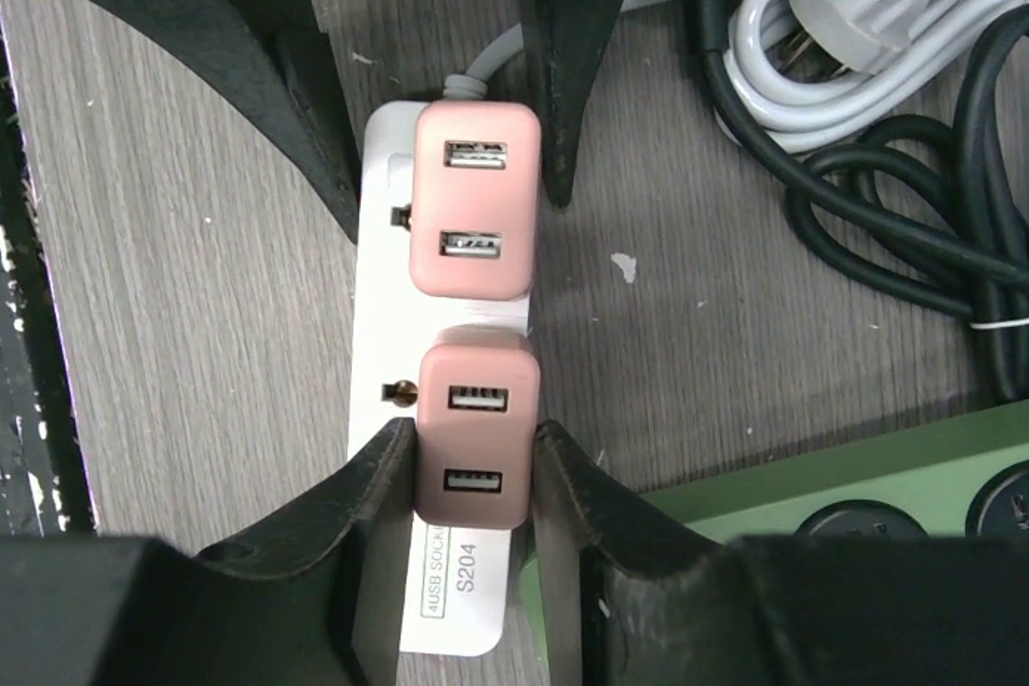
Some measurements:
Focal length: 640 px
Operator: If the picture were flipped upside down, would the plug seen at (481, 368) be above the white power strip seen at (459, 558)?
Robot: no
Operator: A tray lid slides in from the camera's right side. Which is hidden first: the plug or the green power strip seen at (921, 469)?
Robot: the green power strip
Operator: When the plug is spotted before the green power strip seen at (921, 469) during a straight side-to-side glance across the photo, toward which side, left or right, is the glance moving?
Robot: right
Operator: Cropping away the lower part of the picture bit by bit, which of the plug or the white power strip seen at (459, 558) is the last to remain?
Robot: the plug
